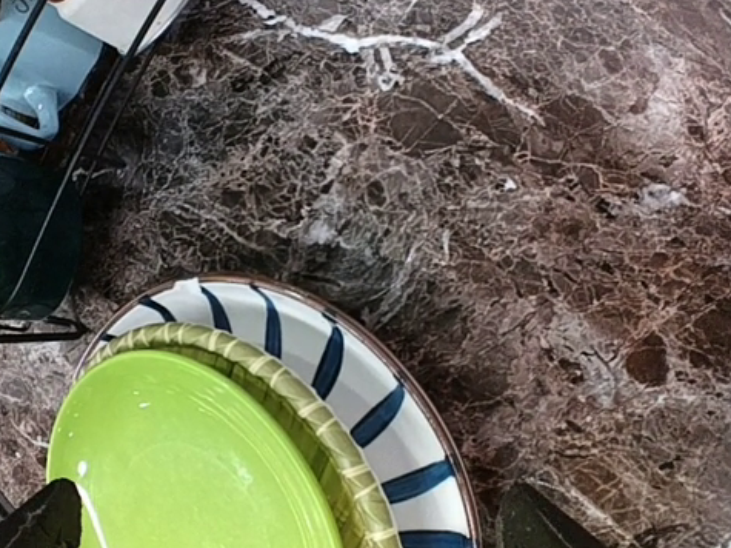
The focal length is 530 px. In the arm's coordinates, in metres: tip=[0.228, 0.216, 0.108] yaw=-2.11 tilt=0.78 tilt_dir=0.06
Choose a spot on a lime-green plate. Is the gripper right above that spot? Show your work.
Lime-green plate: at (208, 519)
Where the gripper would land: (406, 448)
Gap right in the image ≈ -0.071 m
Gap up in the image ≈ -0.033 m
Image right, in the arm's axes = (cos(yaw), sin(yaw)) = (cos(-2.11), sin(-2.11)) = (-0.513, -0.858)
Image up, in the arm's axes = (-sin(yaw), cos(yaw)) = (0.858, -0.513)
Move = gap right × image right + gap up × image up = -0.071 × (-0.513, -0.858) + (-0.033) × (0.858, -0.513) = (0.008, 0.078) m
Target = tip + move = (0.228, 0.216) + (0.008, 0.078) = (0.236, 0.294) m
Distance to move = √(0.008² + 0.078²) = 0.078 m
Lined up (within 0.02 m)? 0.078 ≥ 0.02, so no
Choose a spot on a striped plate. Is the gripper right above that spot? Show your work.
Striped plate: at (370, 391)
Where the gripper would land: (406, 448)
Gap right in the image ≈ -0.013 m
Gap up in the image ≈ 0.018 m
Image right, in the arm's axes = (cos(yaw), sin(yaw)) = (cos(-2.11), sin(-2.11)) = (-0.513, -0.858)
Image up, in the arm's axes = (-sin(yaw), cos(yaw)) = (0.858, -0.513)
Move = gap right × image right + gap up × image up = -0.013 × (-0.513, -0.858) + 0.018 × (0.858, -0.513) = (0.022, 0.002) m
Target = tip + move = (0.228, 0.216) + (0.022, 0.002) = (0.250, 0.218) m
Distance to move = √(0.022² + 0.002²) = 0.022 m
Lined up (within 0.02 m)? 0.022 ≥ 0.02, so no
